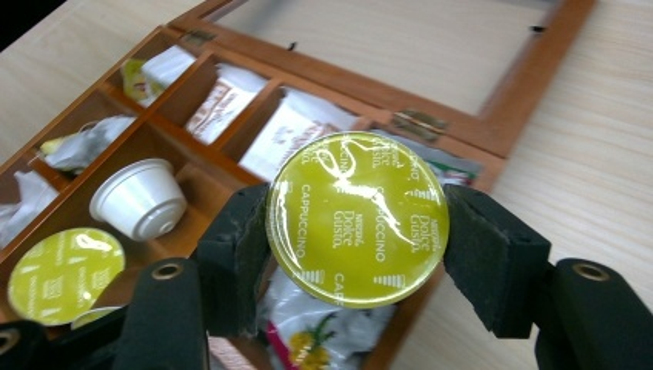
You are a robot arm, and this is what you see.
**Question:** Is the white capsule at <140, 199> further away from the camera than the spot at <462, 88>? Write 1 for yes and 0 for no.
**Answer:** 0

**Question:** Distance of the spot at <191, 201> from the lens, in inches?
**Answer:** Approximately 9.0 in

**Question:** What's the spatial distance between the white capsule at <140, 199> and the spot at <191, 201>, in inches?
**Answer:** Approximately 1.6 in

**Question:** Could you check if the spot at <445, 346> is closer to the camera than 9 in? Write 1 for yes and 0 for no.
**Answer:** 1

